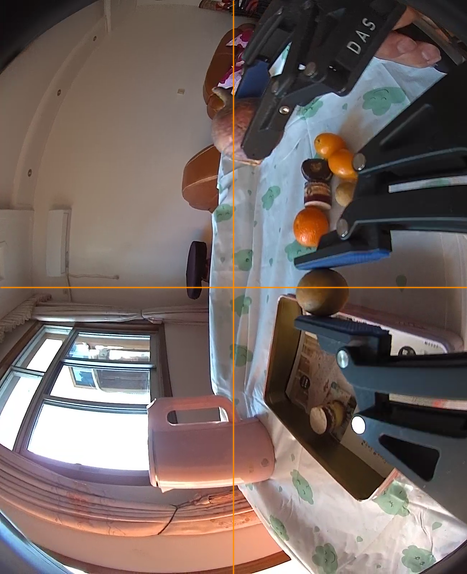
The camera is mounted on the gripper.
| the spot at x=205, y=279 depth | 225 centimetres |
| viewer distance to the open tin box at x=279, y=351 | 27 centimetres |
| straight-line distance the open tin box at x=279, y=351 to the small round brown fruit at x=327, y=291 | 18 centimetres |
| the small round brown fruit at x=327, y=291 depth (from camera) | 10 centimetres |
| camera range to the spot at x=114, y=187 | 197 centimetres |
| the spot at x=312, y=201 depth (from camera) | 23 centimetres |
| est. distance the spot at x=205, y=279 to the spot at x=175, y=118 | 206 centimetres |
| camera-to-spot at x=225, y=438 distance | 32 centimetres |
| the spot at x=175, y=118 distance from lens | 193 centimetres |
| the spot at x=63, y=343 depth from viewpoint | 156 centimetres |
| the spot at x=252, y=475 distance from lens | 29 centimetres |
